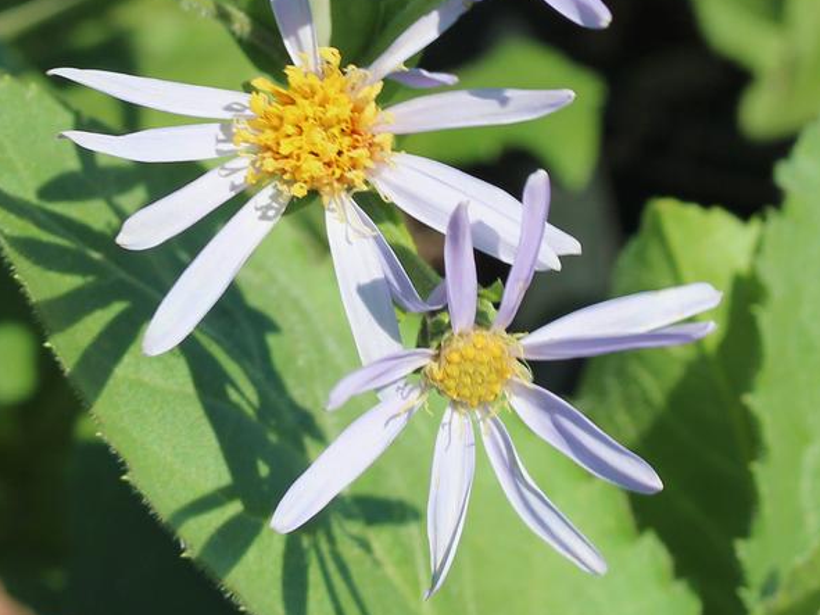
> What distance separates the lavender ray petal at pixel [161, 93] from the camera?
15.3 cm.
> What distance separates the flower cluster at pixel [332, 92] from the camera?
15.6 cm.
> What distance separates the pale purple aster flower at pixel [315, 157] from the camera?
15.5 cm.
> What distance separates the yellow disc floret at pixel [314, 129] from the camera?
15.5 cm.
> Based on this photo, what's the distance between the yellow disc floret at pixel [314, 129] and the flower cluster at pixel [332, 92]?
0.3 cm.
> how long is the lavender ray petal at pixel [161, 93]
1.3 cm.
